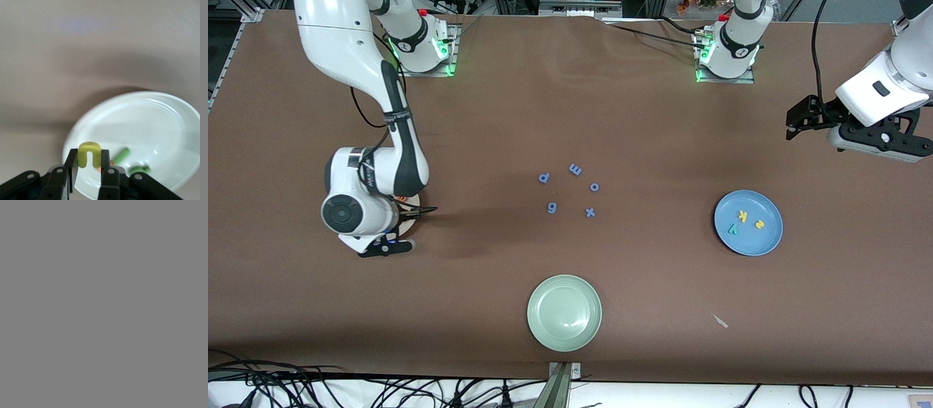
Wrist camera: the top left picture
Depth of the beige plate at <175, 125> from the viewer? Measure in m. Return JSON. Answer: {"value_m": 0.226}
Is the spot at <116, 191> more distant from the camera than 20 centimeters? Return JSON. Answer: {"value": false}
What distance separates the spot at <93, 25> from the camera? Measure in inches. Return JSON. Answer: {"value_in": 6.7}
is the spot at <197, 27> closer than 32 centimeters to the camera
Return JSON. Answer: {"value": true}
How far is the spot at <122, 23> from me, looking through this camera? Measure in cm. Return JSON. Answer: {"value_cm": 17.2}
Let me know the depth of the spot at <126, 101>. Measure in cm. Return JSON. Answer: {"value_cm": 19.8}
